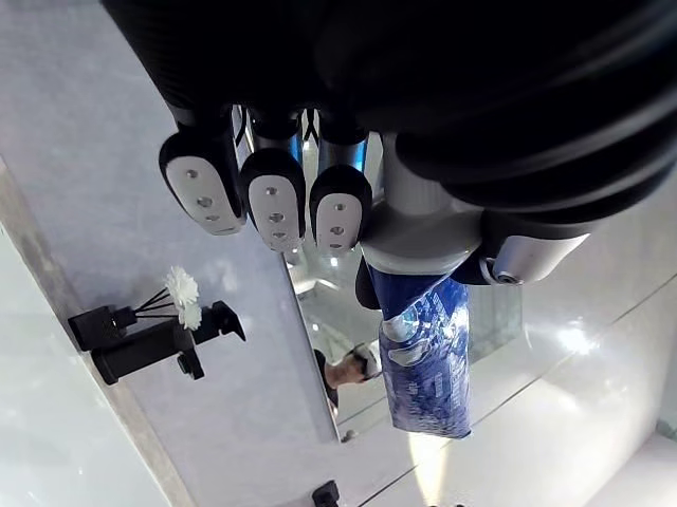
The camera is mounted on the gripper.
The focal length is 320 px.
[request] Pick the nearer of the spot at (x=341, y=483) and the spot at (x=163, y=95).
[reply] the spot at (x=163, y=95)
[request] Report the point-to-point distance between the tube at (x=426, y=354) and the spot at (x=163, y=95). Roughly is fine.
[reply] 13 centimetres
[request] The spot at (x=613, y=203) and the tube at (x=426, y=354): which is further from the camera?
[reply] the tube at (x=426, y=354)
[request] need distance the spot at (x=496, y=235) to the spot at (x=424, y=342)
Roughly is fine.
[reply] 6 centimetres
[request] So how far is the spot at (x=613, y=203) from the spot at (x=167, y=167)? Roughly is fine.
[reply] 11 centimetres
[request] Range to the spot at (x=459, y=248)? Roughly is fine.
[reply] 11 centimetres
